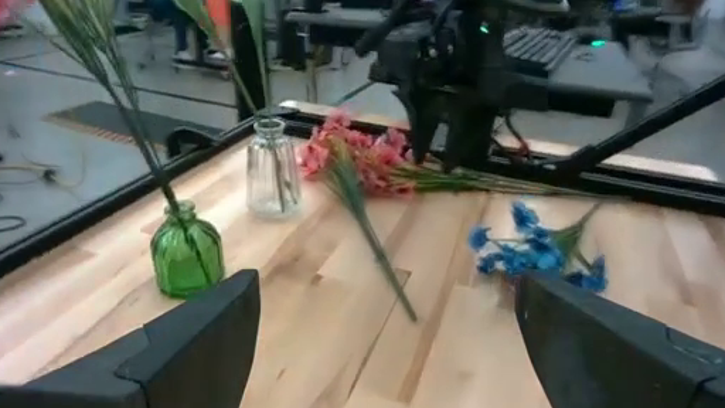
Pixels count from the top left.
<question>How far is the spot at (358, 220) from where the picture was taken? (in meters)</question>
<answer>0.55 m</answer>
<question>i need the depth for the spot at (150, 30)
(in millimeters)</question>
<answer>4773 mm</answer>
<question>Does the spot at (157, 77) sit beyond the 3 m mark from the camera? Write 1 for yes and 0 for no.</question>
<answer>1</answer>
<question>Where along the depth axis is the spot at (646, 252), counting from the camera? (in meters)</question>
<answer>0.52 m</answer>
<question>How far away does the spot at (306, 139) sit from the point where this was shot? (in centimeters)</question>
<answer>79 cm</answer>
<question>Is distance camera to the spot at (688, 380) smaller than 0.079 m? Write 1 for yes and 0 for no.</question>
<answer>1</answer>
